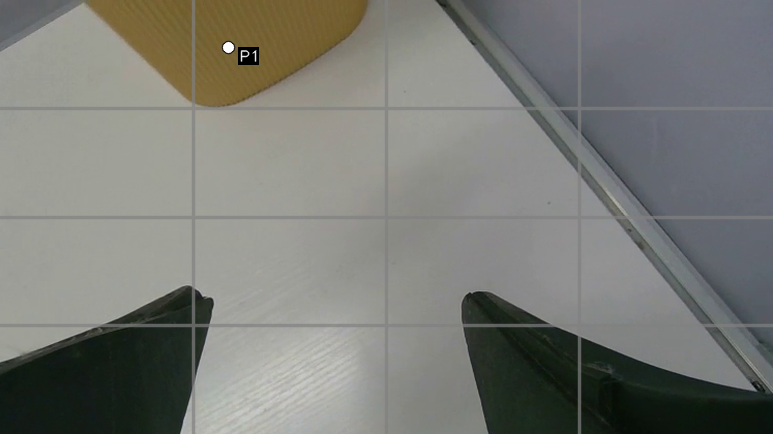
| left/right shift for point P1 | 81 millimetres to the left |
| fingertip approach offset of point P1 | 239 millimetres |
